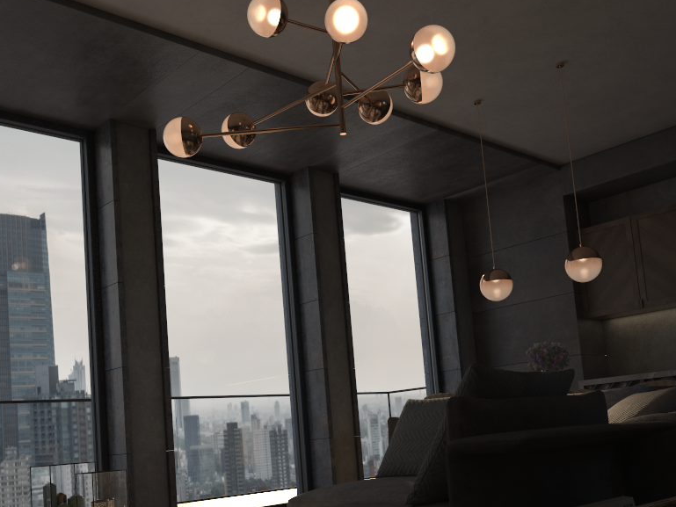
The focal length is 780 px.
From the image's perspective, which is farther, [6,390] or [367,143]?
[367,143]

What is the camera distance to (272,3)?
3673 mm

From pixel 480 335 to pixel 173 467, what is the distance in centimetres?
394

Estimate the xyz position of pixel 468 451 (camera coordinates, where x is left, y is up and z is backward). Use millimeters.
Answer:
(-330, -496, -1916)

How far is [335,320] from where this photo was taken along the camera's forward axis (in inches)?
271

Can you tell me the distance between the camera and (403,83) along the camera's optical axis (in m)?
3.86

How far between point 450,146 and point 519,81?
1.11 m

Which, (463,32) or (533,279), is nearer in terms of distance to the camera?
(463,32)

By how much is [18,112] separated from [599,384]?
5.33 metres

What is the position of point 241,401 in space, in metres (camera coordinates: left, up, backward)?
(0.80, -1.21, -6.29)

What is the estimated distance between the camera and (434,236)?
8.37 m

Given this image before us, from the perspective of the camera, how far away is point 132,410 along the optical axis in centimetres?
530

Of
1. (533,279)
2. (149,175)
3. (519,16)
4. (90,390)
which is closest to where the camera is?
(519,16)

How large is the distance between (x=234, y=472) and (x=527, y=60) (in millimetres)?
3763

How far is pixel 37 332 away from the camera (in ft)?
17.2

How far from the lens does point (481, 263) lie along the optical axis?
8.30 m

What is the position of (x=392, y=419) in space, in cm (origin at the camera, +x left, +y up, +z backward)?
(-30, -92, -424)

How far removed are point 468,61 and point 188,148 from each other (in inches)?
96.4

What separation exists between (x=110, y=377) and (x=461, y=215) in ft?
14.7

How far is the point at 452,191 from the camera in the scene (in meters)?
8.10

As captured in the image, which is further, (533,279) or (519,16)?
(533,279)

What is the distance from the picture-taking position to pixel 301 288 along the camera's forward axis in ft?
22.7

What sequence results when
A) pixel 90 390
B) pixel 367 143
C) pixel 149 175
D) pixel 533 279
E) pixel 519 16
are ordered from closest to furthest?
pixel 519 16 < pixel 90 390 < pixel 149 175 < pixel 367 143 < pixel 533 279
